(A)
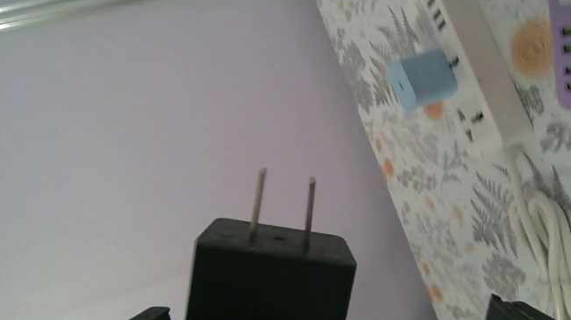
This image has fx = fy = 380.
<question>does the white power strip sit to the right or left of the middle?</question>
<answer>right</answer>
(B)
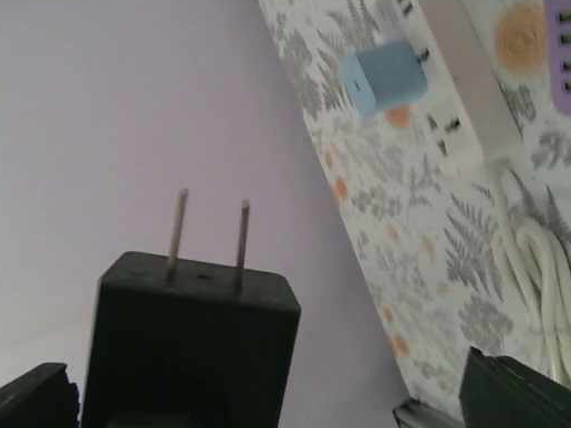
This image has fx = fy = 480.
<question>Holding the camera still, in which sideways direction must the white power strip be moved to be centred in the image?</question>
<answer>left</answer>
